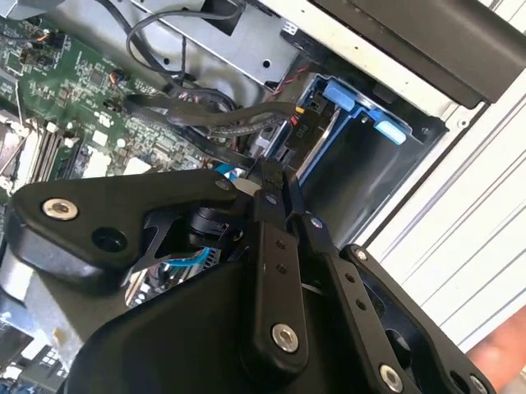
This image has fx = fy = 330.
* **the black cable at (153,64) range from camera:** 299 millimeters.
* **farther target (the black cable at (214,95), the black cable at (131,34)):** The black cable at (214,95).
